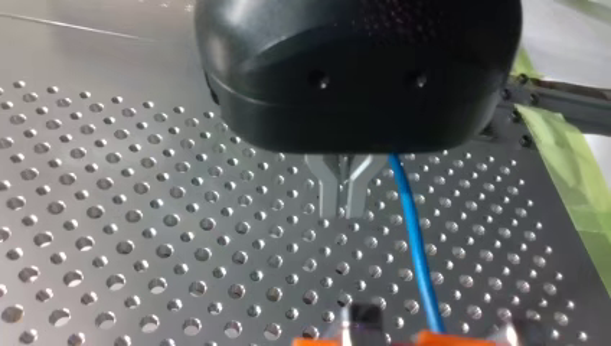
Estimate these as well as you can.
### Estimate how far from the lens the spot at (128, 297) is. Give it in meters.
0.219m

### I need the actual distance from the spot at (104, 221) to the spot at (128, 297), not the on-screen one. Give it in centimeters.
4.7cm

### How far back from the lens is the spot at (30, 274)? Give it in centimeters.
21.5cm

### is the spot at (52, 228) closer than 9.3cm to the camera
no

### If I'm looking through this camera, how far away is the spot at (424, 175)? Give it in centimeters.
32.1cm

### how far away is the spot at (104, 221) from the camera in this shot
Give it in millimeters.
240mm

